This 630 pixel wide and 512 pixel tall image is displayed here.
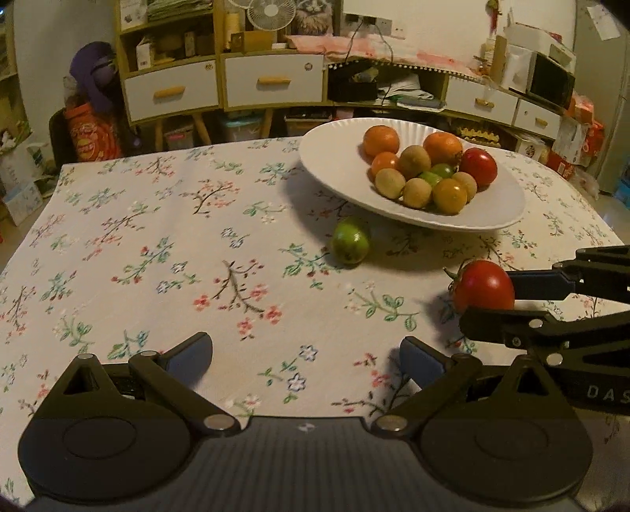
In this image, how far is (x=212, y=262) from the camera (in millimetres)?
192

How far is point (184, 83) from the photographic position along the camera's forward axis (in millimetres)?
840

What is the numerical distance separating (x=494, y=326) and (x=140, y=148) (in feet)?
4.42

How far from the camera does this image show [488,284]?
13.4 cm

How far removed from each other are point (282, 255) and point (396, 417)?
14.8 centimetres

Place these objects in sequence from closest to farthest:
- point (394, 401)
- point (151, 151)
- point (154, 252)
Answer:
point (394, 401)
point (154, 252)
point (151, 151)

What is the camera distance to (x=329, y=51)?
846 millimetres

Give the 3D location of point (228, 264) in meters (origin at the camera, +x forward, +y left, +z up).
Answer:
(0.191, 0.052, 0.004)

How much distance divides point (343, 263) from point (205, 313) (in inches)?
3.75

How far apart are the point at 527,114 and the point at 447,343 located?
1654mm

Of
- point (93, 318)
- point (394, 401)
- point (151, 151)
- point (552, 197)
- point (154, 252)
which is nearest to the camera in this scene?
point (394, 401)

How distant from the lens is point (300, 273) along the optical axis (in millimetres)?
188

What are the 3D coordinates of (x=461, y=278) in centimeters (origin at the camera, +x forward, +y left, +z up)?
(14.9, -8.7, -0.5)

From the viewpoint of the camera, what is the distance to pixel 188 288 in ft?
0.58

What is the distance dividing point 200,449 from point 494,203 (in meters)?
0.26

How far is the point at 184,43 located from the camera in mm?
825

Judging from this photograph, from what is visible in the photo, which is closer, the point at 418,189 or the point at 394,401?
the point at 394,401

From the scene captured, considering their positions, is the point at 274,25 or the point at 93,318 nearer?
the point at 93,318

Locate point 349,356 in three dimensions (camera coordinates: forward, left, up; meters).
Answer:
(0.149, -0.023, -0.045)

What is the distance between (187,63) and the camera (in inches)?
31.07

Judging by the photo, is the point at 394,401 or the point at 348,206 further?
the point at 348,206

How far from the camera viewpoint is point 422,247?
0.676 feet

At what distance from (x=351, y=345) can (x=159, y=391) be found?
4.16 inches
